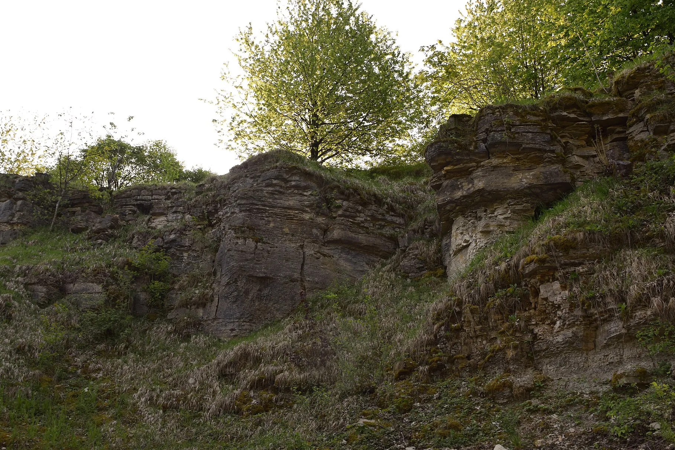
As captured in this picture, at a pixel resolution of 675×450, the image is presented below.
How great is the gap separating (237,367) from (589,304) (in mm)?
8038

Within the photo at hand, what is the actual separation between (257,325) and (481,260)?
6838 mm

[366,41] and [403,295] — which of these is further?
[366,41]

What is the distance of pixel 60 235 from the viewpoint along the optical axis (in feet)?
57.1

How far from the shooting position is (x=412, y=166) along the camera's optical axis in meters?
21.3

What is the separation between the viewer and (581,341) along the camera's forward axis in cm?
787

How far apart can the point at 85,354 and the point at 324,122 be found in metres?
13.5

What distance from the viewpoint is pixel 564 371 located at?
7.81 metres

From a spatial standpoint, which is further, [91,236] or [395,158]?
[395,158]

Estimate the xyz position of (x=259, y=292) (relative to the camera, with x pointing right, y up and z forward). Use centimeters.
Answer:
(-246, -212, 1422)

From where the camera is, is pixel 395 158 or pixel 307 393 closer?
pixel 307 393

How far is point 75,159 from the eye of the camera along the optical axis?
1960cm

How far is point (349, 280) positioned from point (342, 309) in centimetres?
163

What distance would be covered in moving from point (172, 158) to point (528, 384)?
89.4 ft

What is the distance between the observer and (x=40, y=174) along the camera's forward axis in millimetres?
18869

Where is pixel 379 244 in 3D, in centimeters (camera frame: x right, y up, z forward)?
(148, -67, 1595)

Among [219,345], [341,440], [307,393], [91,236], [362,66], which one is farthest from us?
[362,66]

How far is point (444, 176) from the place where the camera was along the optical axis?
13.3 metres

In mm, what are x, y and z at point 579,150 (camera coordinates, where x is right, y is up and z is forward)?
(6515, 2026, 12384)

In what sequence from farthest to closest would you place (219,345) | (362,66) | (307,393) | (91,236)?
(362,66) > (91,236) > (219,345) > (307,393)

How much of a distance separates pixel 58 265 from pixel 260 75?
1203 centimetres

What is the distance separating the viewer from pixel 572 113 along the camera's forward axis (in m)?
12.7

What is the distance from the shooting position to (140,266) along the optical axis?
15.2m
